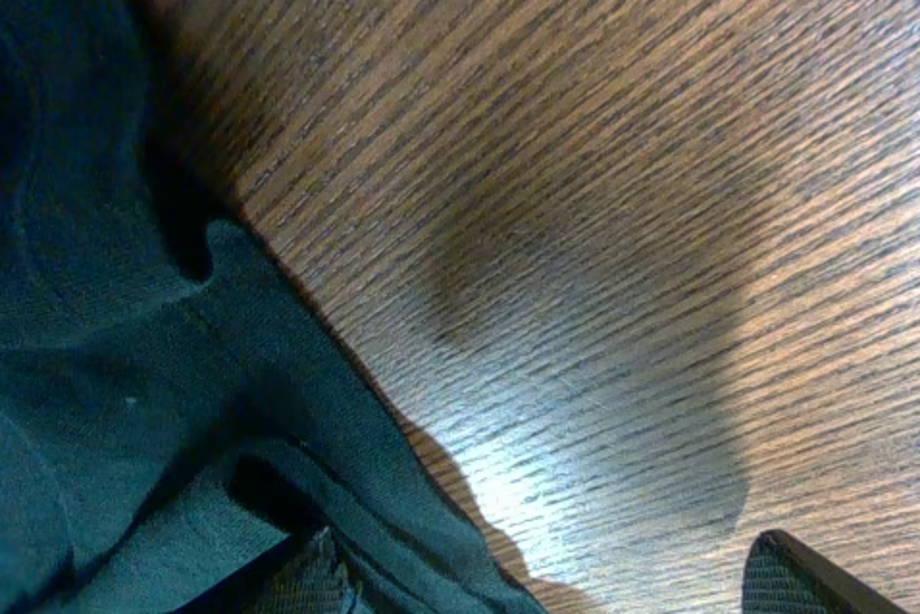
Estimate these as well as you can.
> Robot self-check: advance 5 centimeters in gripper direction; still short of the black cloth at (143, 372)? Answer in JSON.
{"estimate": false}
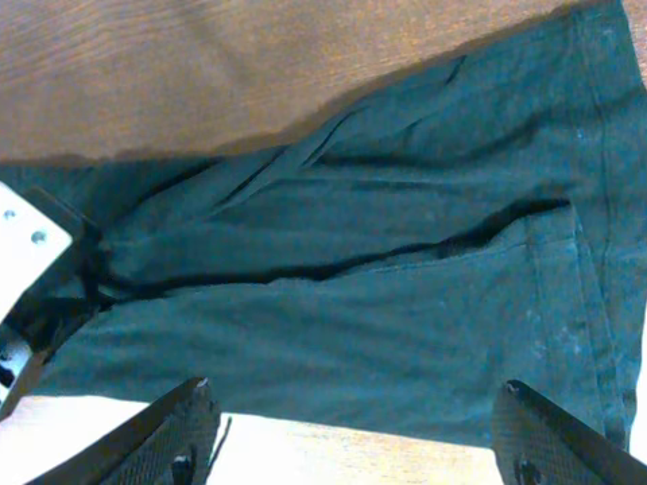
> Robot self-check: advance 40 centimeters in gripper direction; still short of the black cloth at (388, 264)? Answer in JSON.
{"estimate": false}
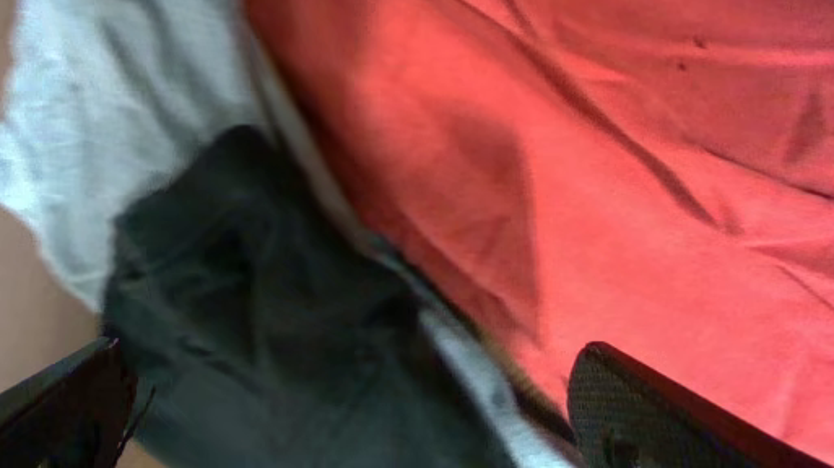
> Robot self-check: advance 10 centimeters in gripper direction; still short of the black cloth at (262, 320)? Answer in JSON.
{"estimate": false}
